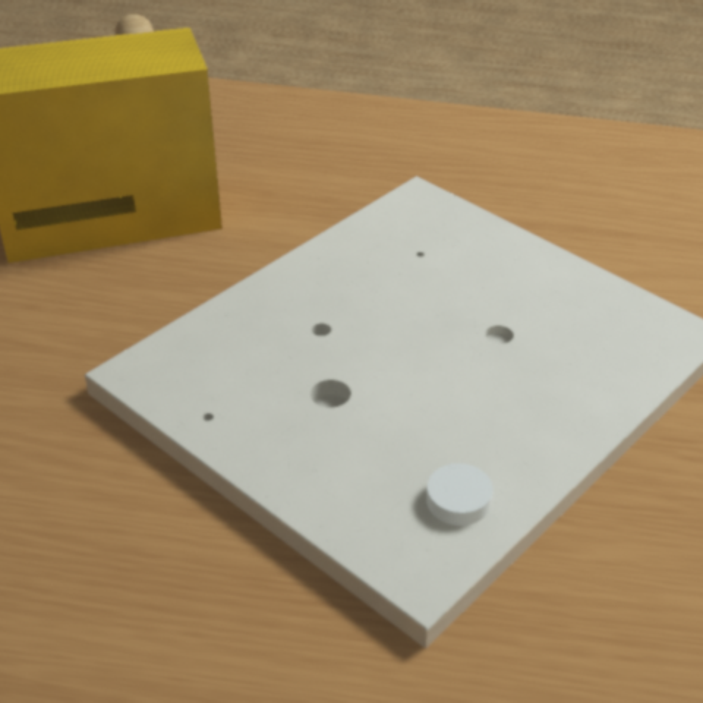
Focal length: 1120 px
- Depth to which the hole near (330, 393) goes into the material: 0.9 cm
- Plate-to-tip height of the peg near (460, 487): 0.7 cm
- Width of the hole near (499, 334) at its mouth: 1.2 cm
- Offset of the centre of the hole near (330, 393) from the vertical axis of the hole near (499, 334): 7.9 cm
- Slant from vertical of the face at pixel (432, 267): 90°
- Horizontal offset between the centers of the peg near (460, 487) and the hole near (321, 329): 10.8 cm
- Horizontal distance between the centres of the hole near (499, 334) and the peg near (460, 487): 9.5 cm
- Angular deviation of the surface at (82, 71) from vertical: 90°
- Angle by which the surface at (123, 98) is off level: 90°
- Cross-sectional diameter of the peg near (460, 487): 2.3 cm
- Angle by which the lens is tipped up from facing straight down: 49°
